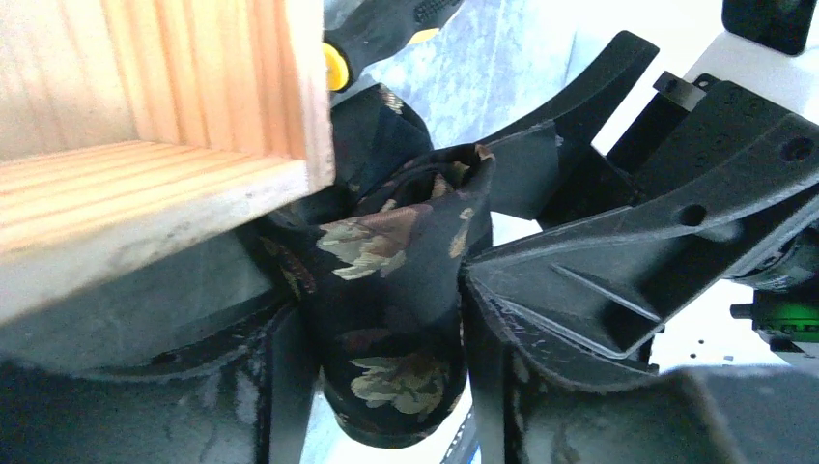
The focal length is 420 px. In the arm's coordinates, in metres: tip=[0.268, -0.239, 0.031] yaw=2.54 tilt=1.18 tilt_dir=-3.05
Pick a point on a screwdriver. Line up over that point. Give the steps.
Screwdriver: pixel (387, 24)
Where the gripper would land: (337, 272)
Gap right in the image ≈ 0.002 m
Gap up in the image ≈ 0.086 m
Image right, in the arm's axes = (cos(yaw), sin(yaw)) = (cos(2.54), sin(2.54)) = (-0.824, 0.566)
Image up, in the arm's axes = (-sin(yaw), cos(yaw)) = (-0.566, -0.824)
Move = gap right * image right + gap up * image up = 0.002 * (-0.824, 0.566) + 0.086 * (-0.566, -0.824) = (-0.050, -0.070) m
Target = tip + move = (0.268, -0.239) + (-0.050, -0.070) = (0.218, -0.309) m
Length of the move = sqrt((-0.050)^2 + (-0.070)^2) = 0.086 m
Lined up to begin with (within 0.02 m)? 0.086 >= 0.02, so no
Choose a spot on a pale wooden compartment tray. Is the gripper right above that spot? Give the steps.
Pale wooden compartment tray: pixel (163, 94)
Where the gripper would land: (337, 272)
Gap right in the image ≈ -0.072 m
Gap up in the image ≈ 0.059 m
Image right, in the arm's axes = (cos(yaw), sin(yaw)) = (cos(2.54), sin(2.54)) = (-0.824, 0.566)
Image up, in the arm's axes = (-sin(yaw), cos(yaw)) = (-0.566, -0.824)
Move = gap right * image right + gap up * image up = -0.072 * (-0.824, 0.566) + 0.059 * (-0.566, -0.824) = (0.026, -0.089) m
Target = tip + move = (0.268, -0.239) + (0.026, -0.089) = (0.294, -0.328) m
Length of the move = sqrt(0.026^2 + (-0.089)^2) = 0.093 m
Lined up (within 0.02 m)? 0.093 >= 0.02, so no
